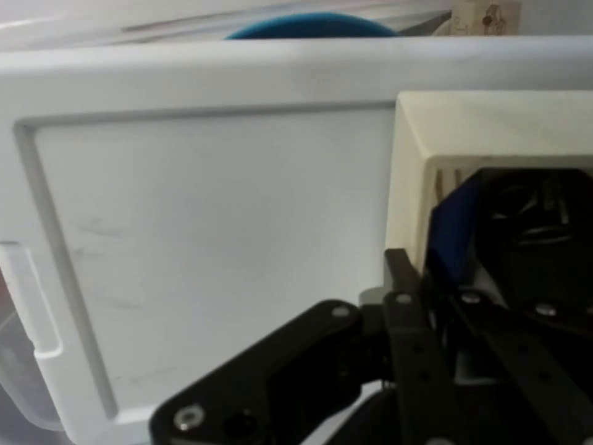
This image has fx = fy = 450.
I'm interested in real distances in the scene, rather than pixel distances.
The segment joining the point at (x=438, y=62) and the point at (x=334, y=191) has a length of seven centimetres.
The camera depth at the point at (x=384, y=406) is nine centimetres.
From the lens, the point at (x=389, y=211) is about twenty centimetres away.
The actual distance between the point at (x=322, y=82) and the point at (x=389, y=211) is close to six centimetres.
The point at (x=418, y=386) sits eight centimetres from the camera.
